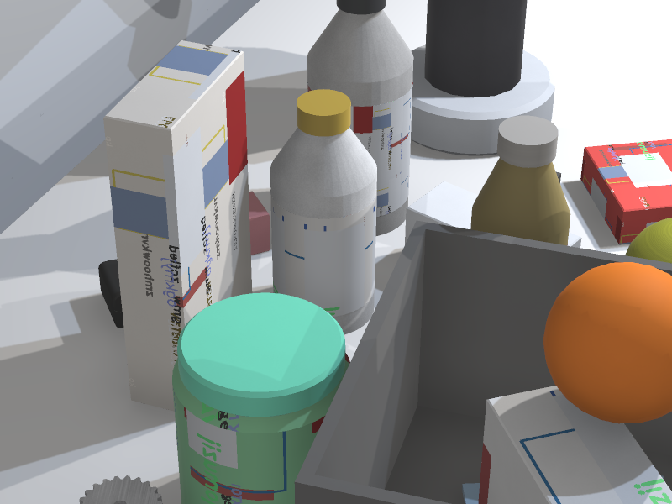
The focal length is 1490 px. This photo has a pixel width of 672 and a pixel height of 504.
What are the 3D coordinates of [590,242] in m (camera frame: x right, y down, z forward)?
(0.164, -0.006, 0.957)

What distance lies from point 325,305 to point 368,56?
0.154 metres

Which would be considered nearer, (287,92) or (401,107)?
(401,107)

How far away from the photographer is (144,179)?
28.98 inches

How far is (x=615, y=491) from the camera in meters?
0.656

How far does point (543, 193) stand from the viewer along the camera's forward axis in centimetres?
75.5

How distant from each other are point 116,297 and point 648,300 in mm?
340

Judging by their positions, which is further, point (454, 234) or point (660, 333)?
point (454, 234)

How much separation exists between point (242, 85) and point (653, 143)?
1.124 feet

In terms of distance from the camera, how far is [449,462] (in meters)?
0.783

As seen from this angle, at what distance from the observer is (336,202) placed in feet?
2.697

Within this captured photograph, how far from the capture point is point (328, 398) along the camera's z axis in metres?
0.691

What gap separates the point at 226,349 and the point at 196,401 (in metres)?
0.028

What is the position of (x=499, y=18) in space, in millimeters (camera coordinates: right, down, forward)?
(111, -158, 1010)

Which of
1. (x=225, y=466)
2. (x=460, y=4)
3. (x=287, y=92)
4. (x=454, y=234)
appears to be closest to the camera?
(x=225, y=466)

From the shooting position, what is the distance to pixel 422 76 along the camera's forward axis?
1066 millimetres

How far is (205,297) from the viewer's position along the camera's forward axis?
80.1cm

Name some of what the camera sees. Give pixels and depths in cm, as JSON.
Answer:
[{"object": "box", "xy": [178, 204], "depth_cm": 74.0}]
